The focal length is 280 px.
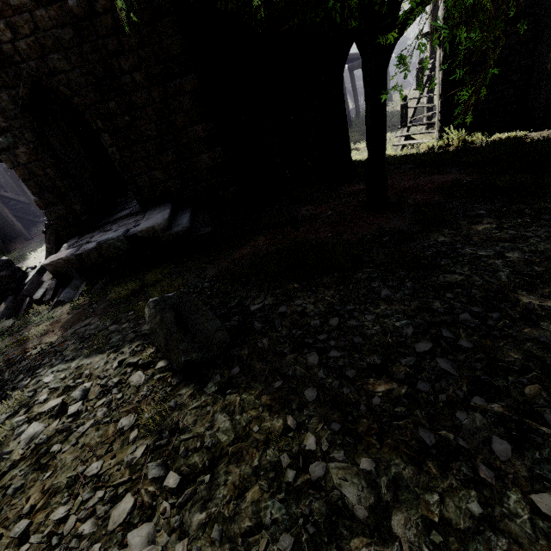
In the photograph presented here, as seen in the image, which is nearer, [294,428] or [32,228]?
[294,428]

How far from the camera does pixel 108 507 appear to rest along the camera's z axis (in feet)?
7.55

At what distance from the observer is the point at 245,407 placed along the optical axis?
285 centimetres

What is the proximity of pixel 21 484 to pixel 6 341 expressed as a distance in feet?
15.4

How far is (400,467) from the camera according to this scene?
2055mm

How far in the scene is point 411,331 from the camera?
3.16 m

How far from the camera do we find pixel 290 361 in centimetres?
326

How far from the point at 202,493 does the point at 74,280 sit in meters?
7.30

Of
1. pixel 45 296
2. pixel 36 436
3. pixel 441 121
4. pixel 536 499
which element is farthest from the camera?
pixel 441 121

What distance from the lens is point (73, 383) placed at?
12.8ft

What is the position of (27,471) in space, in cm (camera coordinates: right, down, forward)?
(-256, 202, 285)

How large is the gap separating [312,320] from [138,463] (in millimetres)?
2450

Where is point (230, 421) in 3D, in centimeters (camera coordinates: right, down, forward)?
(-45, 146, 276)

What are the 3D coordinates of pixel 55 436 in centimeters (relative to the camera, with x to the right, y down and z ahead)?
(-253, 185, 317)

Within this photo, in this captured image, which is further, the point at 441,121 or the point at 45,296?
the point at 441,121

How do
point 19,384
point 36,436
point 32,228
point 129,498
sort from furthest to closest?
point 32,228
point 19,384
point 36,436
point 129,498

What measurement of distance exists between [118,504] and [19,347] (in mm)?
4953

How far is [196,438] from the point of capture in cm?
268

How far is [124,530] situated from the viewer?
215 centimetres

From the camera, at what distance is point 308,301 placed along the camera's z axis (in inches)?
166

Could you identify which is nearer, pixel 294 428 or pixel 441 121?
pixel 294 428

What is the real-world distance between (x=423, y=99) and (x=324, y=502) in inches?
1274

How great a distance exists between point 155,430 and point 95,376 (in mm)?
1742
